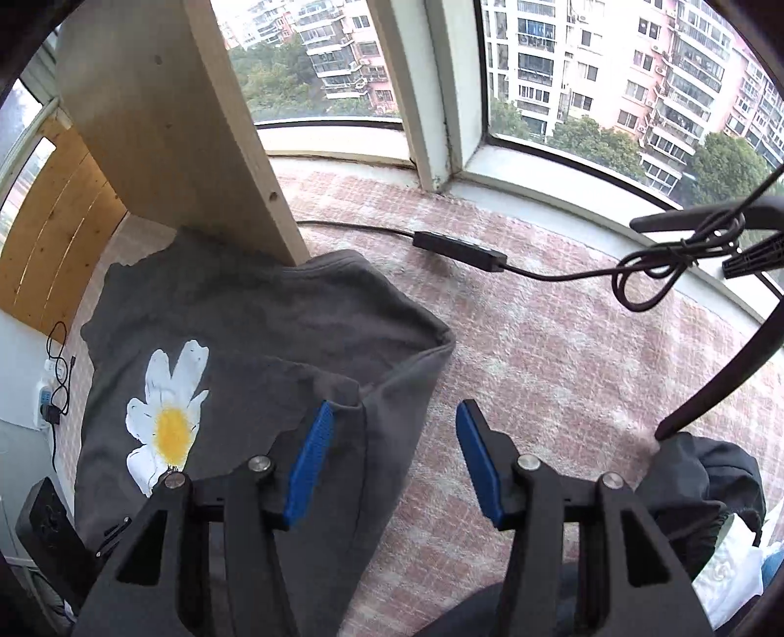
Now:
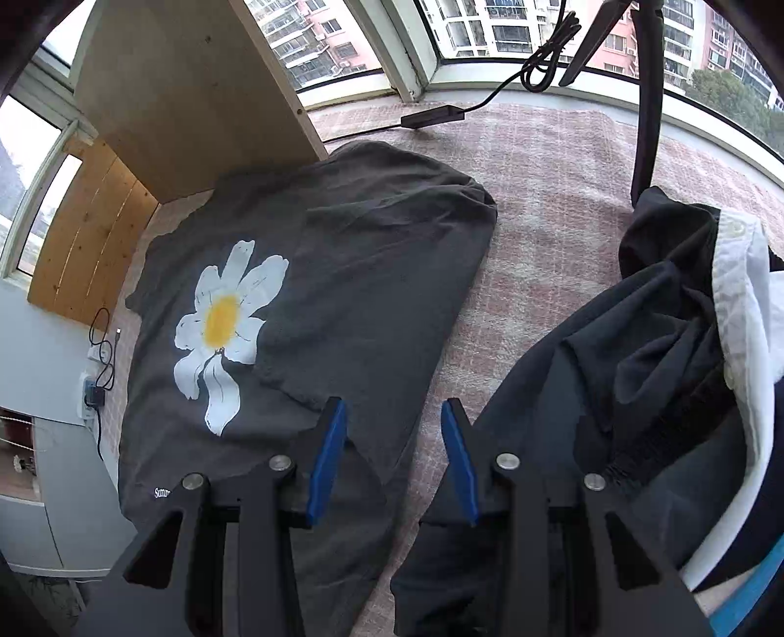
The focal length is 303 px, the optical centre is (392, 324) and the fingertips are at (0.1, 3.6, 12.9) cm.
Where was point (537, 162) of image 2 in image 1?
[575, 358]
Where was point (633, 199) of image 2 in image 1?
[659, 431]
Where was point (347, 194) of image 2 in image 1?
[321, 343]
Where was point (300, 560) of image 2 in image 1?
out of view
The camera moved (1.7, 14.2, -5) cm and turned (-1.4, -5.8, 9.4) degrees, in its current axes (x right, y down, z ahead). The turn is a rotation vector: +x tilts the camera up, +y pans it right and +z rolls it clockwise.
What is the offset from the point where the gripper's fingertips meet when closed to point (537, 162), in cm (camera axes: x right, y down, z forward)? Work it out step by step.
Same point in image 1: (575, 358)
Lens distortion: too large to triangulate
Estimated depth ~ 22.0 cm
Right of the camera ~ 13.1 cm
Down from the camera ~ -14.6 cm
Offset = (right, down, depth) - fingertips = (13.1, -14.6, 22.0) - (0.1, 3.6, 12.9) = (13.0, -18.2, 9.1) cm
Would the fingertips close on that exact spot? no
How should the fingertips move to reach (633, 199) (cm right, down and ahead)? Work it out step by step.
Same point in image 1: (659, 431)
Lens distortion: too large to triangulate
Estimated depth ~ 16.5 cm
Right of the camera ~ 18.9 cm
Down from the camera ~ -9.8 cm
Offset = (right, down, depth) - fingertips = (18.9, -9.8, 16.5) - (0.1, 3.6, 12.9) = (18.8, -13.4, 3.6) cm
Would the fingertips close on that exact spot? no
